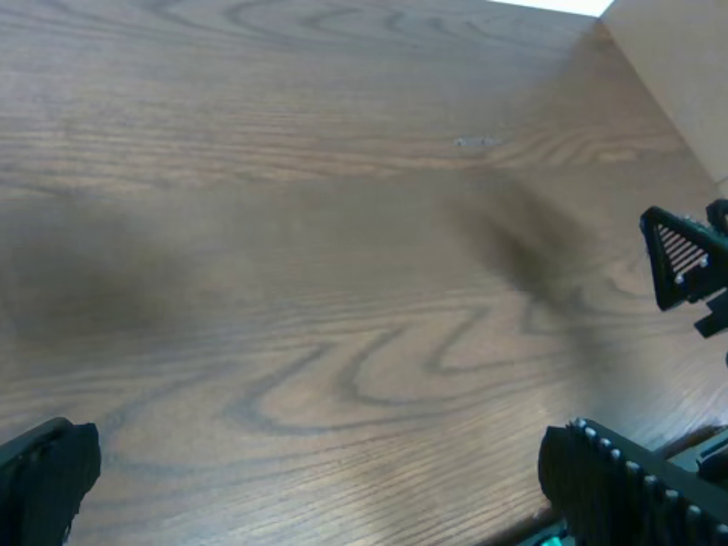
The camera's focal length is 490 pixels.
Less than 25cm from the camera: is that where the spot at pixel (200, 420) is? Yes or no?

no

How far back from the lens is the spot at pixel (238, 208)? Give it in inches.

18.5in

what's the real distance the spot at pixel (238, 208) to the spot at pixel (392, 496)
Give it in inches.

11.5in

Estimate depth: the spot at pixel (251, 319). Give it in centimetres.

42.6cm

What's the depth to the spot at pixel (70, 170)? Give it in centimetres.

41.4cm

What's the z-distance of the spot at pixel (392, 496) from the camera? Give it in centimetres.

41.0cm

